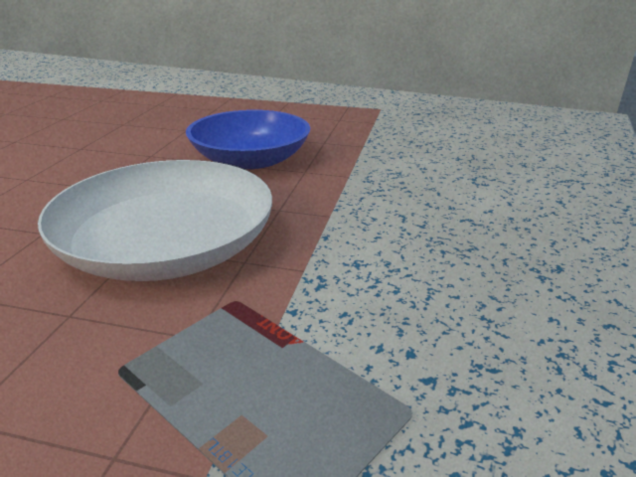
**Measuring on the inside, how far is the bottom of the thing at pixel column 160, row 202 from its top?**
Approx. 1.5 cm

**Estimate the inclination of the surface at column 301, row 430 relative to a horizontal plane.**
Approx. 0 degrees

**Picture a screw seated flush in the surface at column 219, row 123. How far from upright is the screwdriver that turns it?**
Approx. 61 degrees

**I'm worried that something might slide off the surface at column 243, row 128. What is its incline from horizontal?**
Approx. 48 degrees

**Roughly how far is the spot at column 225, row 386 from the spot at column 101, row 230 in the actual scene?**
Approx. 12.1 cm

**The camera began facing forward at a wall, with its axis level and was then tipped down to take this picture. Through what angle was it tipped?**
Approx. 31 degrees

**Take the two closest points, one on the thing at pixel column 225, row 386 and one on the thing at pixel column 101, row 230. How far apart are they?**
Approx. 1.9 cm

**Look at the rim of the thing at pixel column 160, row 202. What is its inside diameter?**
Approx. 10.2 cm

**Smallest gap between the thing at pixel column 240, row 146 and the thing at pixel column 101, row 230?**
Approx. 1.5 cm

